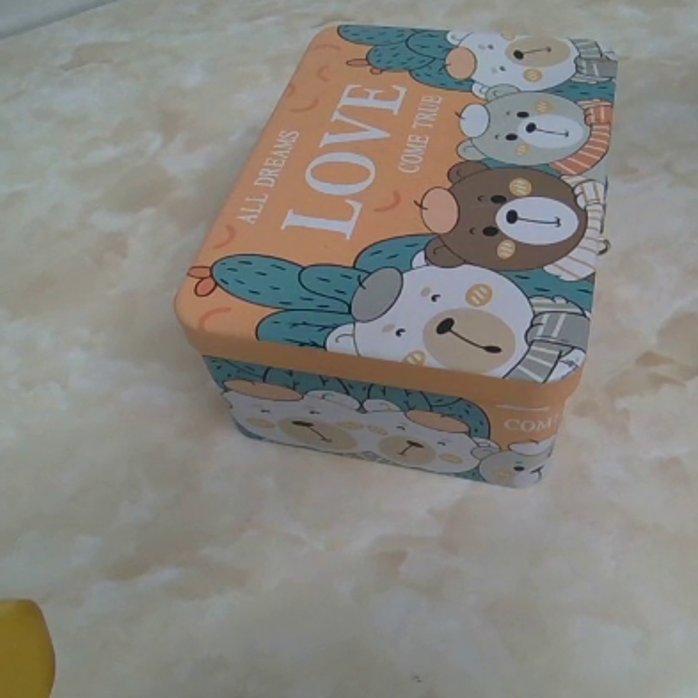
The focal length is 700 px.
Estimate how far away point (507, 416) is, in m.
0.215
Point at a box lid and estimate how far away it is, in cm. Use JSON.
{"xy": [407, 238], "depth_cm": 22.9}
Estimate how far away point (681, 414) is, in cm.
26.9
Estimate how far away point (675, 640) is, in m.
0.223
